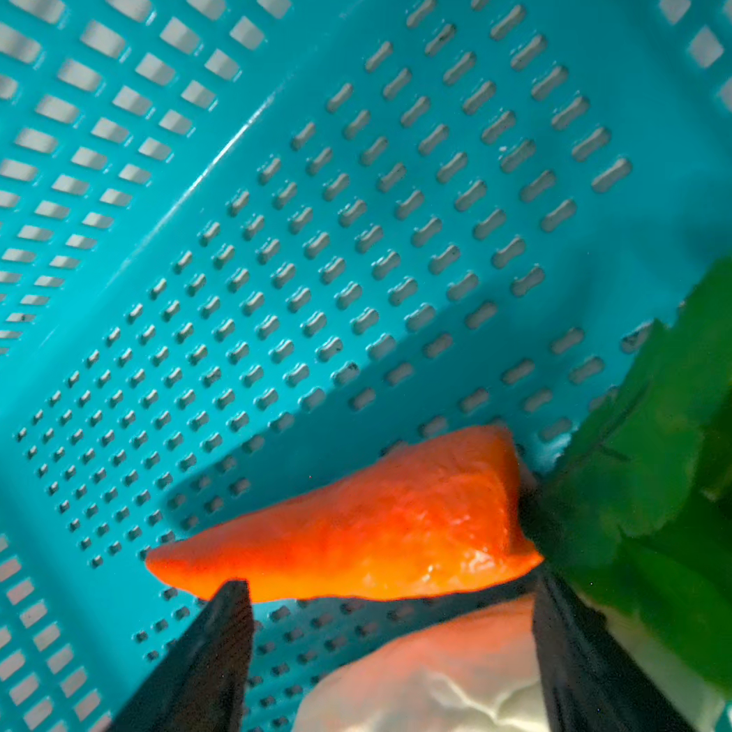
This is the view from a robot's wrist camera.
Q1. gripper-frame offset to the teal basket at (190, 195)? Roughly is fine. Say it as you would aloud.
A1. seven centimetres to the left, then five centimetres up, then ten centimetres forward

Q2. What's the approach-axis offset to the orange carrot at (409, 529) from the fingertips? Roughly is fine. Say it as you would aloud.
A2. two centimetres

